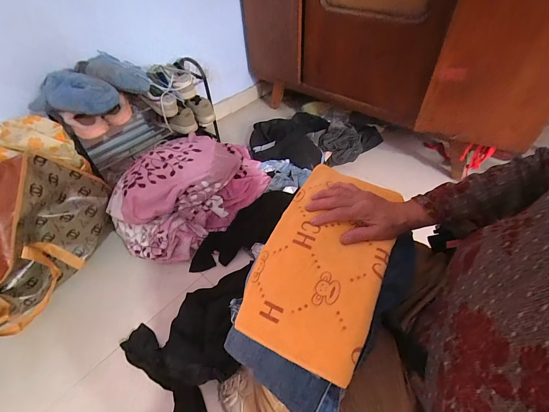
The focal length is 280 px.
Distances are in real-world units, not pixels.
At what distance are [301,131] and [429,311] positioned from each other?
113.4 centimetres

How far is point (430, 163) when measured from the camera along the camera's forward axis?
134.7 cm

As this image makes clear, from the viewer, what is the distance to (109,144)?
129.1 centimetres

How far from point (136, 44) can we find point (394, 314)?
4.330 feet

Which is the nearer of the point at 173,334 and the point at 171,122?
the point at 173,334

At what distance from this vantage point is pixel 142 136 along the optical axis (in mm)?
1368

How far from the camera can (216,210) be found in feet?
3.326

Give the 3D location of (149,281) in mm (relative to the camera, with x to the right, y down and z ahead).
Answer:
(-454, 272, 1022)

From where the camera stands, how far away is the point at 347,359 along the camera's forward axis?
0.352 metres

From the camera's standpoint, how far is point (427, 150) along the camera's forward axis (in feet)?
4.544

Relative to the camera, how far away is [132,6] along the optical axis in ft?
2.813

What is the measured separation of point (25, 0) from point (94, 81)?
0.914 feet

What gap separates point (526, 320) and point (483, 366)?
0.204 ft

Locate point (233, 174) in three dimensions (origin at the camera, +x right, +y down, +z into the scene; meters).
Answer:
(-0.153, -0.117, 1.044)

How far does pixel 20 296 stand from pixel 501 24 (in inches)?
64.16

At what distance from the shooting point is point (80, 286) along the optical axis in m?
0.957

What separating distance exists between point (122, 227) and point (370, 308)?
862 millimetres

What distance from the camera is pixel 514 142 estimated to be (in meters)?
1.026

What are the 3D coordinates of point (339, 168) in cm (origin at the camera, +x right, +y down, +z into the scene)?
(30.8, -17.7, 133.5)

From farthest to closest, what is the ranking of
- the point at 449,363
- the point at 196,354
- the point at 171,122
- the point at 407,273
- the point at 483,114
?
1. the point at 171,122
2. the point at 483,114
3. the point at 196,354
4. the point at 407,273
5. the point at 449,363

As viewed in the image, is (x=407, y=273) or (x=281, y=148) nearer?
(x=407, y=273)

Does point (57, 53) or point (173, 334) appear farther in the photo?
point (57, 53)

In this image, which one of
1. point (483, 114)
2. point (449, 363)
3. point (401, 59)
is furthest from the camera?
point (401, 59)
